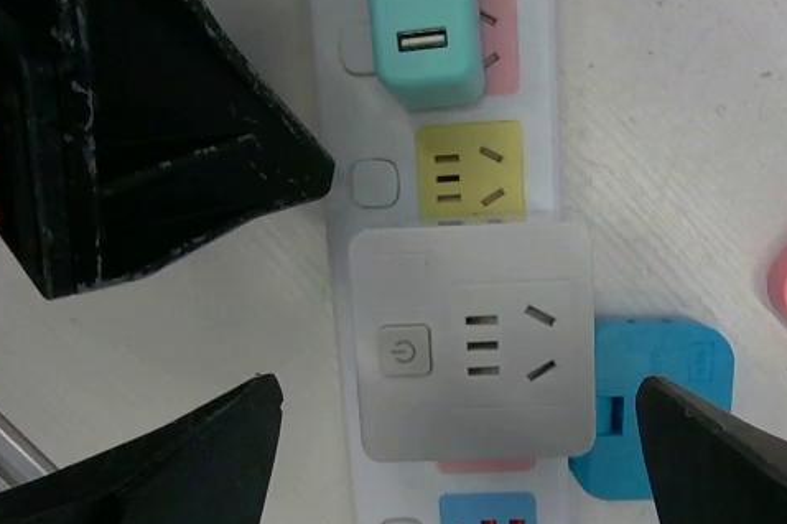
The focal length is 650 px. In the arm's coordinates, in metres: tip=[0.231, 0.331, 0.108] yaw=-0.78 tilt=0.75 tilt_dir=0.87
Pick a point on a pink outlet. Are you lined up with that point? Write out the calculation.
Pink outlet: at (501, 37)
Spot straight below the gripper: (462, 379)
Error right in the picture ≈ 0.008 m
Error up in the picture ≈ 0.096 m
Picture right, in the arm's axes = (cos(yaw), sin(yaw)) = (cos(-0.78), sin(-0.78)) = (0.711, -0.703)
Picture up, in the arm's axes = (-sin(yaw), cos(yaw)) = (0.703, 0.711)
Move = error right × picture right + error up × picture up = 0.008 × (0.711, -0.703) + 0.096 × (0.703, 0.711) = (0.073, 0.063) m
Target = tip + move = (0.231, 0.331) + (0.073, 0.063) = (0.304, 0.394) m
Distance to move = √(0.073² + 0.063²) = 0.096 m
Lined up (within 0.02 m)? 0.096 ≥ 0.02, so no
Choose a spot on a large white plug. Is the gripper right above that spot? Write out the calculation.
Large white plug: at (471, 313)
Spot straight below the gripper: (462, 379)
Error right in the picture ≈ 0.002 m
Error up in the picture ≈ 0.016 m
Picture right, in the arm's axes = (cos(yaw), sin(yaw)) = (cos(-0.78), sin(-0.78)) = (0.711, -0.703)
Picture up, in the arm's axes = (-sin(yaw), cos(yaw)) = (0.703, 0.711)
Move = error right × picture right + error up × picture up = 0.002 × (0.711, -0.703) + 0.016 × (0.703, 0.711) = (0.013, 0.010) m
Target = tip + move = (0.231, 0.331) + (0.013, 0.010) = (0.244, 0.341) m
Distance to move = √(0.013² + 0.010²) = 0.016 m
Lined up (within 0.02 m)? 0.016 < 0.02, so yes
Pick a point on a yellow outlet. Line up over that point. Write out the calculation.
Yellow outlet: at (471, 163)
Spot straight below the gripper: (462, 379)
Error right in the picture ≈ -0.001 m
Error up in the picture ≈ 0.058 m
Picture right, in the arm's axes = (cos(yaw), sin(yaw)) = (cos(-0.78), sin(-0.78)) = (0.711, -0.703)
Picture up, in the arm's axes = (-sin(yaw), cos(yaw)) = (0.703, 0.711)
Move = error right × picture right + error up × picture up = -0.001 × (0.711, -0.703) + 0.058 × (0.703, 0.711) = (0.040, 0.042) m
Target = tip + move = (0.231, 0.331) + (0.040, 0.042) = (0.271, 0.373) m
Distance to move = √(0.040² + 0.042²) = 0.058 m
Lined up already (within 0.02 m)? 0.058 ≥ 0.02, so no
